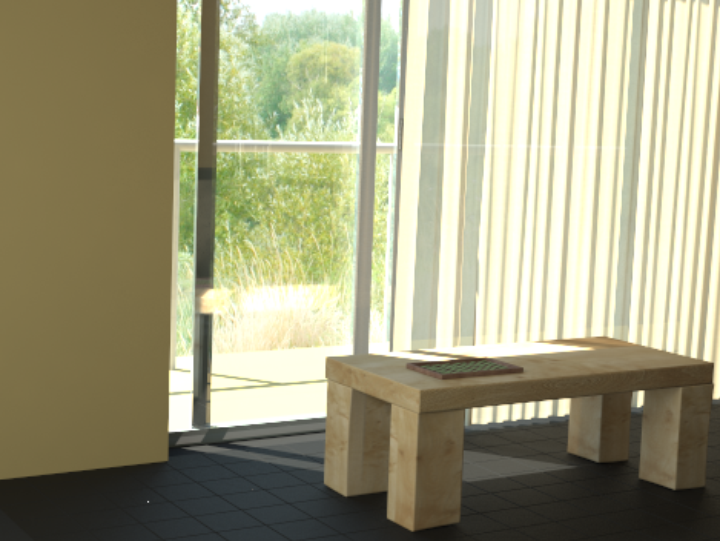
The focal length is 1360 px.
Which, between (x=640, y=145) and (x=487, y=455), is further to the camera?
(x=640, y=145)

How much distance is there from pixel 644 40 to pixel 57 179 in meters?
2.34

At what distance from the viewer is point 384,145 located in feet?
16.2

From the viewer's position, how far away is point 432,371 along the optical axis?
392 cm

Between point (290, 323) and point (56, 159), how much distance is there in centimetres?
110

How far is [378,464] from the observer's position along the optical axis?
13.5ft

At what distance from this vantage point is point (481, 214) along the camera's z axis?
491 centimetres

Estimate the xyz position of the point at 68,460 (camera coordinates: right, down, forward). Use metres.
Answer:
(-0.91, 0.59, 4.23)

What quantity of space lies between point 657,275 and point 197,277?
1893 millimetres

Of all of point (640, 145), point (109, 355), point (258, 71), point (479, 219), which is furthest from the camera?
point (640, 145)

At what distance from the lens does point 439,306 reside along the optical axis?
485 cm

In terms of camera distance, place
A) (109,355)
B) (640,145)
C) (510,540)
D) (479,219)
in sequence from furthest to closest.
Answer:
1. (640,145)
2. (479,219)
3. (109,355)
4. (510,540)

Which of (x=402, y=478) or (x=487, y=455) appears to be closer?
(x=402, y=478)

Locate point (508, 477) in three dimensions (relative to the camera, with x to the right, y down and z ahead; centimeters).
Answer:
(48, 66, 438)

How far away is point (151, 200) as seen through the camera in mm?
4264

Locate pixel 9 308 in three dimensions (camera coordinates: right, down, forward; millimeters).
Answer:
(-1053, 113, 4072)

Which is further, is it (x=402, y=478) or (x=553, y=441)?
(x=553, y=441)

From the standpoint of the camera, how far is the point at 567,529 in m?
3.86

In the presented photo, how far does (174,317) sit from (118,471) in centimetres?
57

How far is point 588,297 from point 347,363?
1.47m

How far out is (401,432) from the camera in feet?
12.5

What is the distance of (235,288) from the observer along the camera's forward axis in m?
4.65

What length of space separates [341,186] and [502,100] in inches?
25.8
